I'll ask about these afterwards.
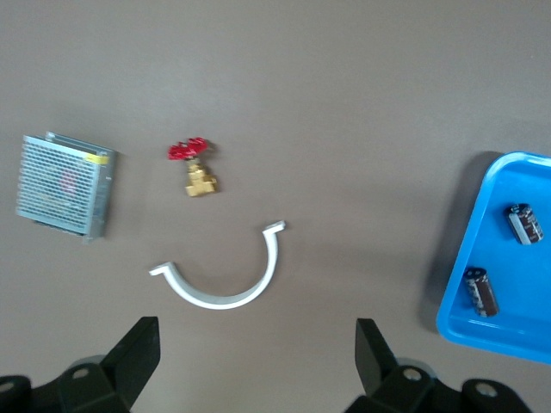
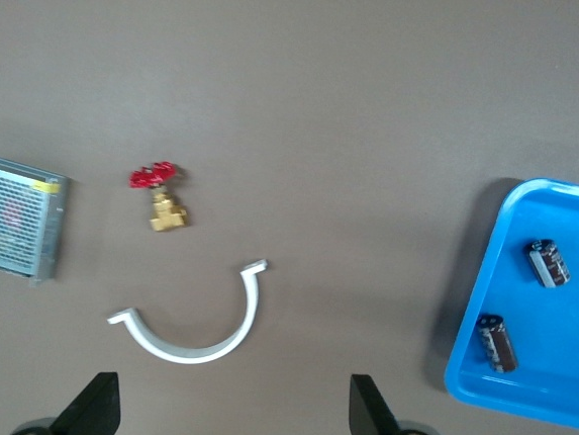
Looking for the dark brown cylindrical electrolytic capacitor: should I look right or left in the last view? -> right
